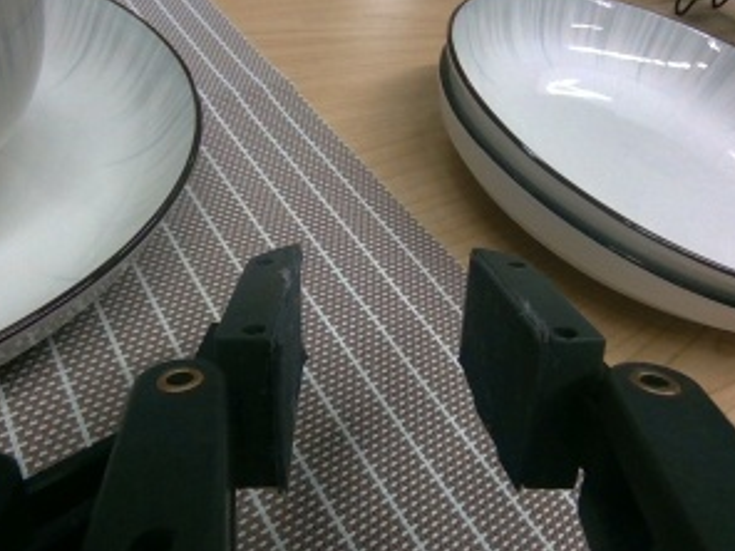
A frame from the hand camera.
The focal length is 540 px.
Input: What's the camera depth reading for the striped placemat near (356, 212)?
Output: 0.179 metres.
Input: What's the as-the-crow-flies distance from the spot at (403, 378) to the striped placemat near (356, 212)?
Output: 0.063 metres.
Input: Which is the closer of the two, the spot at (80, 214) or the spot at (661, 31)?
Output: The spot at (80, 214).
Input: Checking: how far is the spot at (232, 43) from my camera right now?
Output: 0.235 metres.
